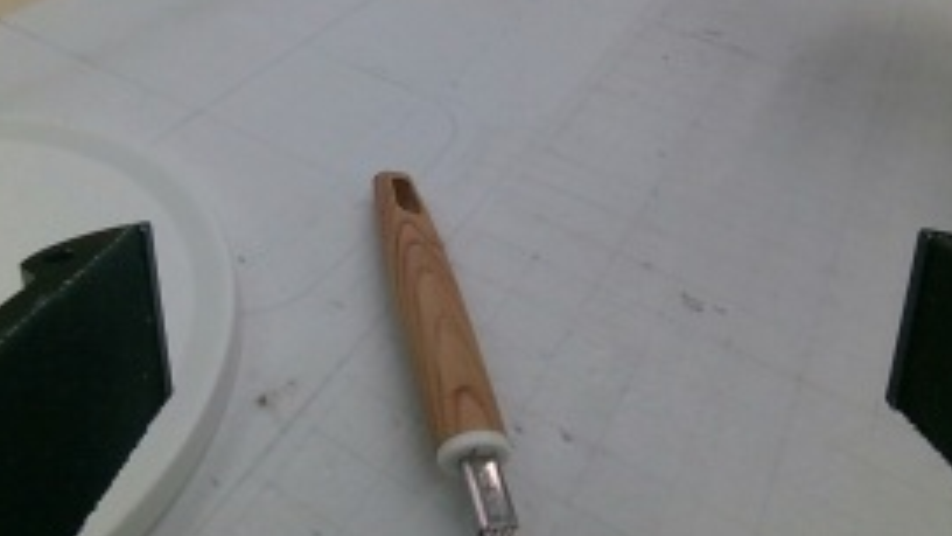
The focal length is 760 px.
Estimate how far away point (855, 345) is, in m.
0.258
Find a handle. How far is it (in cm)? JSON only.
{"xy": [460, 401], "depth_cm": 20.3}
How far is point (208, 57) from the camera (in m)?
0.353
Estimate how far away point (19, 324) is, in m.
0.064
